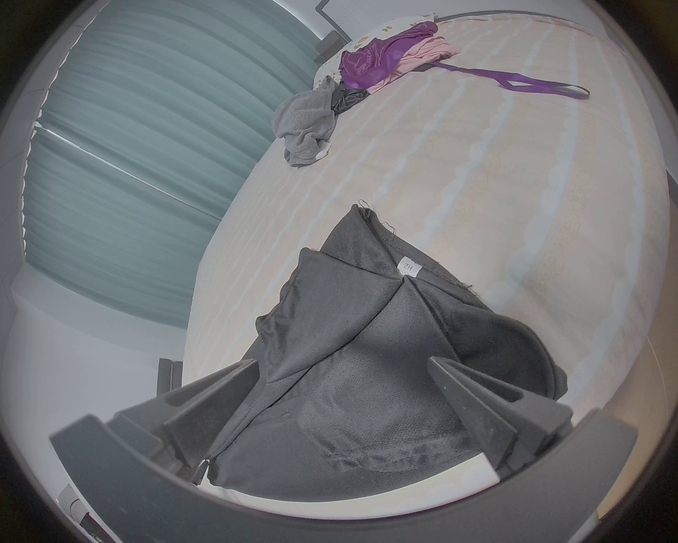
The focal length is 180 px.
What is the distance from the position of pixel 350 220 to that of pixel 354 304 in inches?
3.45

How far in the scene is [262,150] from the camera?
1253 millimetres

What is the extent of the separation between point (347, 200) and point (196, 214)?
174.0 cm

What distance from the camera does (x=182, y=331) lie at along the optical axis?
6.603ft

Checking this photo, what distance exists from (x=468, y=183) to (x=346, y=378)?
0.192 m

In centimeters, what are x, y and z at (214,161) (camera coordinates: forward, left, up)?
(113.4, 98.3, 87.1)

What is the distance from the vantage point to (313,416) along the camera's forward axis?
0.431 feet

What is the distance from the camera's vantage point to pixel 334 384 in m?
0.136

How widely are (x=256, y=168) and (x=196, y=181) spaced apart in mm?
701

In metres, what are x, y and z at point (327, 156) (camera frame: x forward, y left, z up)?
(0.319, 0.021, 0.223)

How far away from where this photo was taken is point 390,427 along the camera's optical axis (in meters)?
0.096

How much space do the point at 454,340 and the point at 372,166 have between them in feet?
0.724

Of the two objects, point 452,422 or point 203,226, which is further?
point 203,226

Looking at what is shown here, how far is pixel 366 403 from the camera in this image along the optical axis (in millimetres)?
113

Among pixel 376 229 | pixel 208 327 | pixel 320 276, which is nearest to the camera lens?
pixel 376 229

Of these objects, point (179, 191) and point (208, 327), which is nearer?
point (208, 327)

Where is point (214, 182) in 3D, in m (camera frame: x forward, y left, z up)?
(1.238, 1.023, 0.729)

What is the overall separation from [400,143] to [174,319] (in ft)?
9.753

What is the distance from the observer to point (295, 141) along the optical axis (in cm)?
31.6

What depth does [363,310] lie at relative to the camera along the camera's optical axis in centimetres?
13.7

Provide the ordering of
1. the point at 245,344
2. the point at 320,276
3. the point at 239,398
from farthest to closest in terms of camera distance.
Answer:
1. the point at 245,344
2. the point at 320,276
3. the point at 239,398

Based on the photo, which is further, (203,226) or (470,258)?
(203,226)

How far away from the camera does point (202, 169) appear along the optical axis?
3.701 feet
